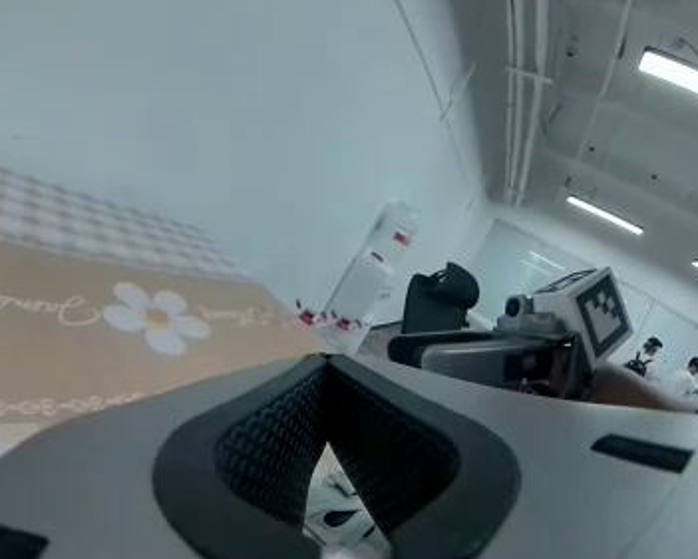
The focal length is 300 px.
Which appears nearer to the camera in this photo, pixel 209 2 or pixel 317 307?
pixel 209 2

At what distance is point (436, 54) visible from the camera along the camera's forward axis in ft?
5.209

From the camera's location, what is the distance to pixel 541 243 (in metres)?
4.467

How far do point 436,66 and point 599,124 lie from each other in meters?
2.956

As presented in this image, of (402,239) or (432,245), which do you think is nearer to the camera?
(402,239)

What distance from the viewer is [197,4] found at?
564mm

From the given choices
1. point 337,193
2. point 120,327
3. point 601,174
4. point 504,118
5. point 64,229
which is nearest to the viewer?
point 120,327

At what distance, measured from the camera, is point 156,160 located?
0.763 meters

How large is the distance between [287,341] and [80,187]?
713 millimetres

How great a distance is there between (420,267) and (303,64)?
2724 mm

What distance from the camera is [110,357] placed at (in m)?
0.325

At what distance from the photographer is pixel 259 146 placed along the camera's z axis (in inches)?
40.90

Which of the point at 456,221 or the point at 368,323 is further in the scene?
the point at 456,221

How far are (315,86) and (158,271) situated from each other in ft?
3.205

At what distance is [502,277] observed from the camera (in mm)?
4695

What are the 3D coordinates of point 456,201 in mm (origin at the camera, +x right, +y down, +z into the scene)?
(1256, -860, 3313)

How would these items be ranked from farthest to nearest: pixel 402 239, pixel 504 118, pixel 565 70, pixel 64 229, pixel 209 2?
pixel 504 118 → pixel 565 70 → pixel 402 239 → pixel 209 2 → pixel 64 229

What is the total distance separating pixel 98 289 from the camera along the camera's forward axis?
0.401m

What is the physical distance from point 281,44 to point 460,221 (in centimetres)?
344.6

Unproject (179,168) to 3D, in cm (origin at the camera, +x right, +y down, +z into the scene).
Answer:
(-55.4, -34.5, 84.0)

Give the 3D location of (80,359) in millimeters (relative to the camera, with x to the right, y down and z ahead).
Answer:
(-314, 113, 289)

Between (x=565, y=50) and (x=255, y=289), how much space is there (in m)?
3.741

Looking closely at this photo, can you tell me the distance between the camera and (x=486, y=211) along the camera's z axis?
4.779 m
